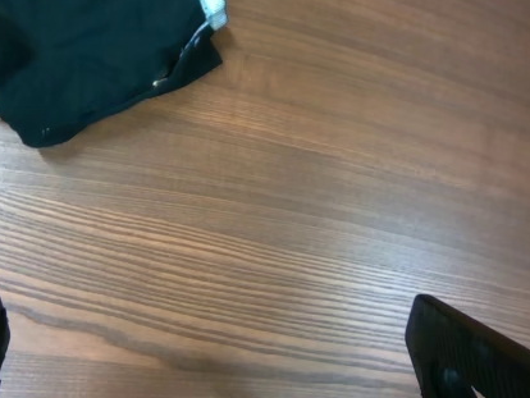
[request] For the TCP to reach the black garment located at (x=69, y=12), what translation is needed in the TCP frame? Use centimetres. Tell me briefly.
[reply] 13.5 centimeters left, 3.3 centimeters up and 34.9 centimeters forward, gripper frame.
